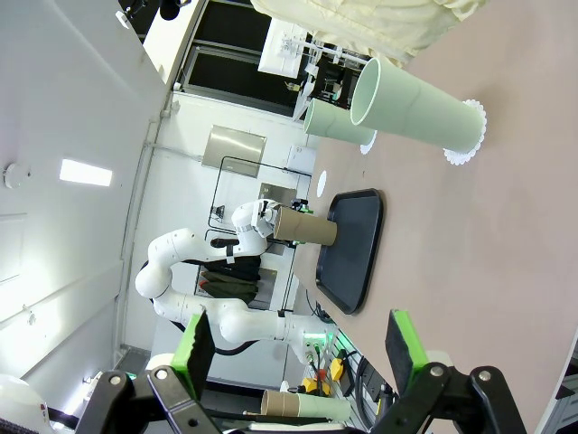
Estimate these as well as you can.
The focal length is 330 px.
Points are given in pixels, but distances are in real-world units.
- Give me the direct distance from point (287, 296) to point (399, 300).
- 14.1 ft.
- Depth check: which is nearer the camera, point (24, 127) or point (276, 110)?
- Point (24, 127).
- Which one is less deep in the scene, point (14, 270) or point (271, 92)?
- Point (14, 270).
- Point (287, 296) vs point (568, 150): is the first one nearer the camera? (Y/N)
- N.
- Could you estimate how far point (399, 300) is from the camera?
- 1.6 ft.
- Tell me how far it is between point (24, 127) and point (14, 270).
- 3.2 ft.
